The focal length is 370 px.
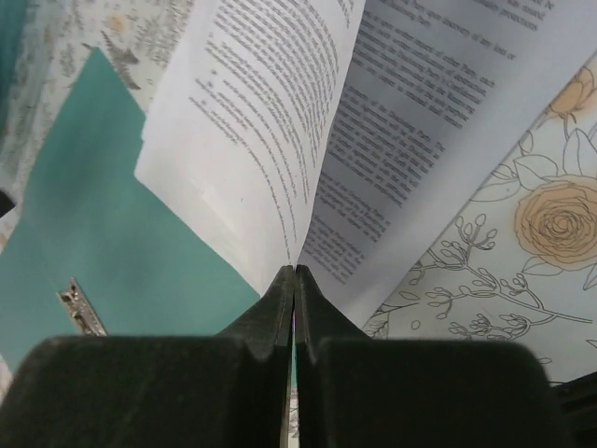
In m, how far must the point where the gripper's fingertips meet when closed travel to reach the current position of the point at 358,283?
0.078

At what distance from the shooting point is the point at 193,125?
25.5cm

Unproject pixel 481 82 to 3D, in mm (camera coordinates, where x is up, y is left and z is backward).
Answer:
(66, -83, -165)

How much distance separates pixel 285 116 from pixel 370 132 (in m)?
0.051

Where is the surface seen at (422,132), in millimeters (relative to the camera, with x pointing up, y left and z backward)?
(48, -62, -182)

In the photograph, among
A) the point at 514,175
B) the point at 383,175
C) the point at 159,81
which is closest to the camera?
the point at 514,175

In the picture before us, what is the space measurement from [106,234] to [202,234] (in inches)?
4.73

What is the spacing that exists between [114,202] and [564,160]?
0.319 meters

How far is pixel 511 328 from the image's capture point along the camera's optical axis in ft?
0.589

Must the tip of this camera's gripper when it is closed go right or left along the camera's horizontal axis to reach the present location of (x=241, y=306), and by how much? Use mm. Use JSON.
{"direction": "left", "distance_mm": 40}

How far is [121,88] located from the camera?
28.5 centimetres

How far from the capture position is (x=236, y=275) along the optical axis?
10.34 inches

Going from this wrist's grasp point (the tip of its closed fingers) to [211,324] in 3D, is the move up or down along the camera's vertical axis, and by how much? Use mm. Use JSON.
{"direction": "down", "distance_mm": 56}

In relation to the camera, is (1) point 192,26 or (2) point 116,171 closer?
(1) point 192,26

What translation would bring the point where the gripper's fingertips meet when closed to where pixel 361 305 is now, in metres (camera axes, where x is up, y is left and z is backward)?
(-0.027, -0.039, -0.069)

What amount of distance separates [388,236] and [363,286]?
0.113ft

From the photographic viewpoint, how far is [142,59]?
269 mm

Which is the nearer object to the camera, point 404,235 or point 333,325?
point 333,325

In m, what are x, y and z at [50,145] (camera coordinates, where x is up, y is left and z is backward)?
(0.080, 0.240, -0.351)

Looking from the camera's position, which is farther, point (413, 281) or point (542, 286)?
point (413, 281)

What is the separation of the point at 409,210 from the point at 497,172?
45 mm

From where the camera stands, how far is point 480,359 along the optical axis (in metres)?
0.032

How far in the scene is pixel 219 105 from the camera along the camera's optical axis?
0.240 m

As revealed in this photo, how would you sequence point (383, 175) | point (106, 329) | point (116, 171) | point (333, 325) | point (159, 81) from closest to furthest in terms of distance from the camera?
point (333, 325) → point (383, 175) → point (159, 81) → point (116, 171) → point (106, 329)

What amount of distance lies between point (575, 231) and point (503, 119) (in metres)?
0.058

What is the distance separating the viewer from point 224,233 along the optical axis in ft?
0.854

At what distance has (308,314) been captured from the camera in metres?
0.093
